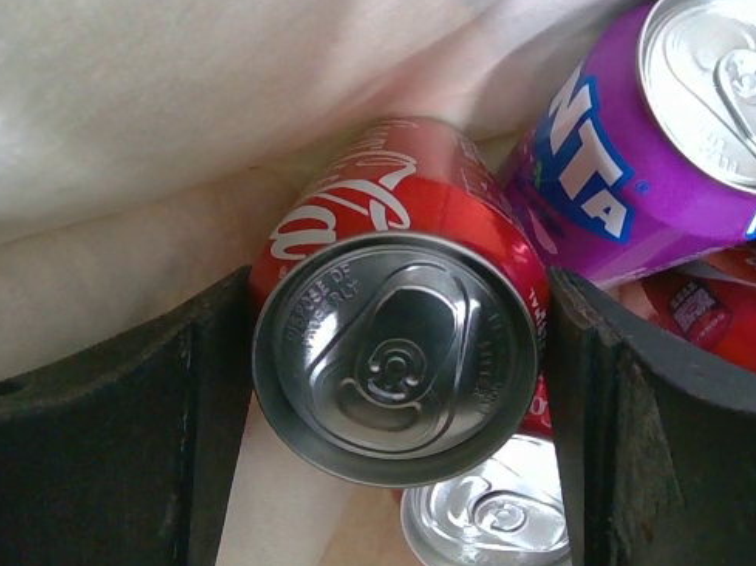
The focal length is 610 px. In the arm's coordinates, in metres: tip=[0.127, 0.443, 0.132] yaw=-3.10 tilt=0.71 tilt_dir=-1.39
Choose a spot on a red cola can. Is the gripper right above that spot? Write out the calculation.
Red cola can: at (395, 345)
Going straight down, the gripper lands at: (405, 278)
Offset right in the picture ≈ 0.004 m
Offset up in the picture ≈ 0.000 m
Picture right, in the arm's axes = (cos(yaw), sin(yaw)) = (cos(-3.10), sin(-3.10)) = (-0.999, -0.042)
Picture up, in the arm's axes = (-sin(yaw), cos(yaw)) = (0.042, -0.999)
Move = offset right × picture right + offset up × picture up = 0.004 × (-0.999, -0.042) + 0.000 × (0.042, -0.999) = (-0.004, 0.000) m
New position = tip + move = (0.127, 0.443) + (-0.004, 0.000) = (0.123, 0.443) m
Length of the move = √((-0.004)² + 0.000²) = 0.004 m
Lined up (within 0.02 m)? 0.004 < 0.02, so yes
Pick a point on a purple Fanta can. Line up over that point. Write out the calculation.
Purple Fanta can: at (670, 143)
Going straight down, the gripper lands at: (405, 278)
Offset right in the picture ≈ 0.058 m
Offset up in the picture ≈ 0.034 m
Picture right, in the arm's axes = (cos(yaw), sin(yaw)) = (cos(-3.10), sin(-3.10)) = (-0.999, -0.042)
Picture up, in the arm's axes = (-sin(yaw), cos(yaw)) = (0.042, -0.999)
Move = offset right × picture right + offset up × picture up = 0.058 × (-0.999, -0.042) + 0.034 × (0.042, -0.999) = (-0.057, -0.036) m
New position = tip + move = (0.127, 0.443) + (-0.057, -0.036) = (0.070, 0.407) m
Length of the move = √((-0.057)² + (-0.036)²) = 0.067 m
Lined up already (within 0.02 m)? 0.067 ≥ 0.02, so no
